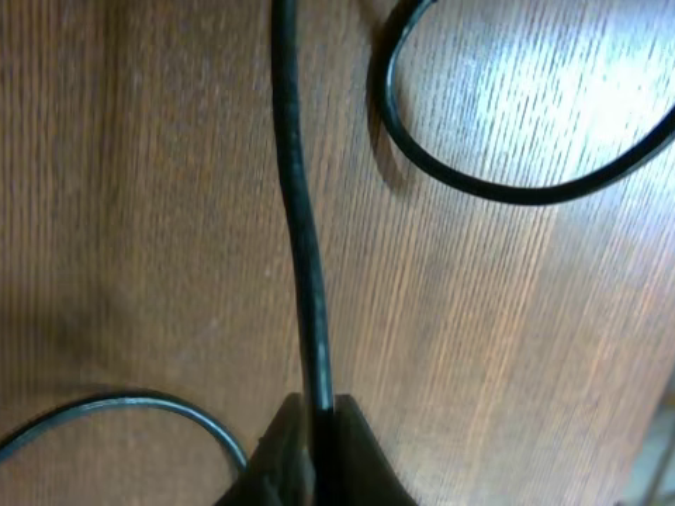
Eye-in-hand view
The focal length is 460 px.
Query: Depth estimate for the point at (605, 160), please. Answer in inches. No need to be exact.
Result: About 7 inches
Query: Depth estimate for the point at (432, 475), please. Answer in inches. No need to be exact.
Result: About 9 inches
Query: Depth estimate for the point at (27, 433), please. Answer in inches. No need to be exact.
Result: About 7 inches
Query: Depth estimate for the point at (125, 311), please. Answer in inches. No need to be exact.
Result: About 6 inches
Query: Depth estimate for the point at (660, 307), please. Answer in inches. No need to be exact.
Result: About 9 inches
